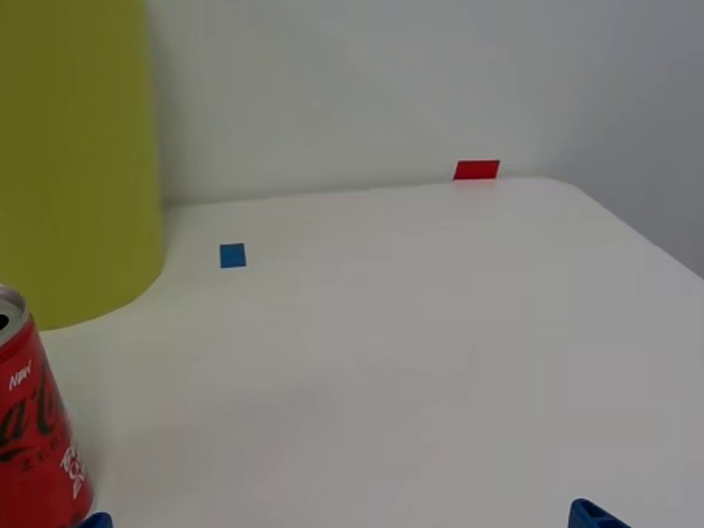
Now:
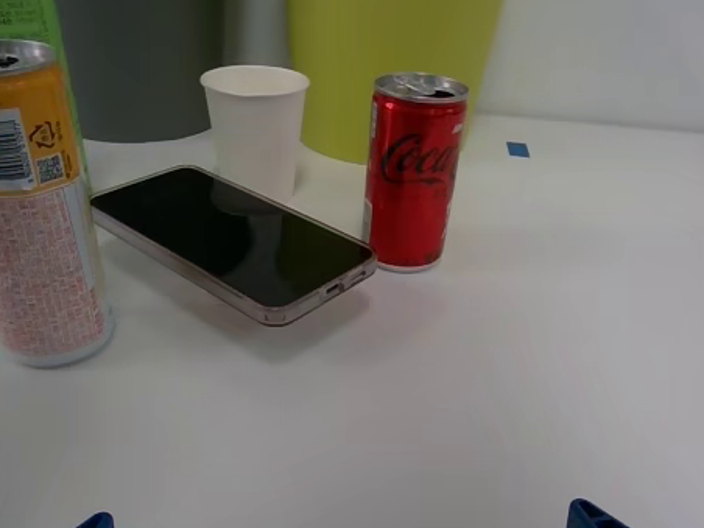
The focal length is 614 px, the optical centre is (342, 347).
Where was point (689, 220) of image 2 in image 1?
[431, 330]
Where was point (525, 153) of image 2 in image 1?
[241, 259]
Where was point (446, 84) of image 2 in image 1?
out of view
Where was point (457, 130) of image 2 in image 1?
[21, 376]
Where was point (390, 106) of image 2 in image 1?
out of view
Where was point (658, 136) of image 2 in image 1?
[396, 196]
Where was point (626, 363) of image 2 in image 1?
out of view
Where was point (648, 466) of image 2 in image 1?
out of view
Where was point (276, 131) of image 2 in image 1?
out of view
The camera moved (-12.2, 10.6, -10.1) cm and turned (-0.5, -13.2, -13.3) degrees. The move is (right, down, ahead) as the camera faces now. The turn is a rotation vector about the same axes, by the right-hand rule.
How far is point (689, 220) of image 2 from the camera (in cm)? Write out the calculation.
In image 1: (431, 330)
Lens distortion: small
Without the rotation = (431, 330) rotated by (0.5, 13.2, 13.3) degrees = (584, 363)
Parallax in y = 363 - 220 = 143 px
Pixels from centre = 363 - 347 = 16 px
Depth = (focal length × move down - pixels from centre × move ahead) / parallax = (614 × 10.6 - 16 × (-10.1)) / 143 = (6508.4 - (-161.6)) / 143 = 6670 / 143 = 46.6 cm
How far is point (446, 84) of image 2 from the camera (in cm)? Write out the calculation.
In image 1: out of view, so can't triangulate
Estimated depth ≈ 34.0 cm
